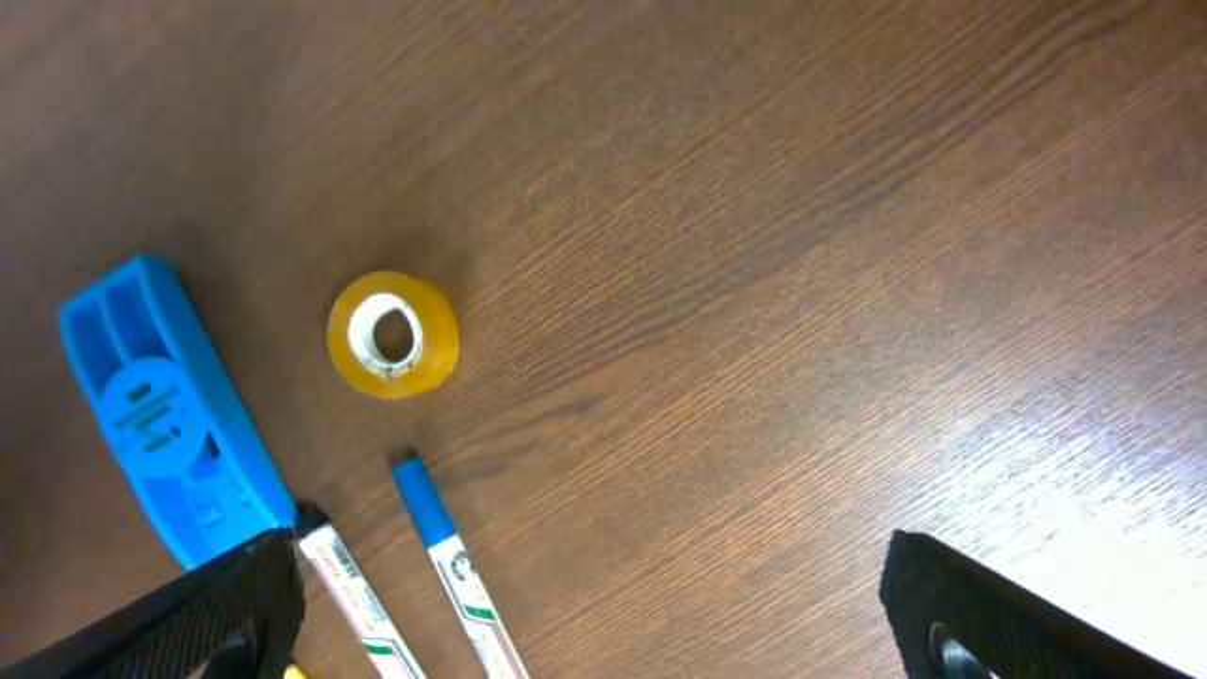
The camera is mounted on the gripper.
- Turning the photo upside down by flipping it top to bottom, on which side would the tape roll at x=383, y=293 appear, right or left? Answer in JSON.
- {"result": "left"}
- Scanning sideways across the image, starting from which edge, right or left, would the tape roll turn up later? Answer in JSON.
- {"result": "right"}
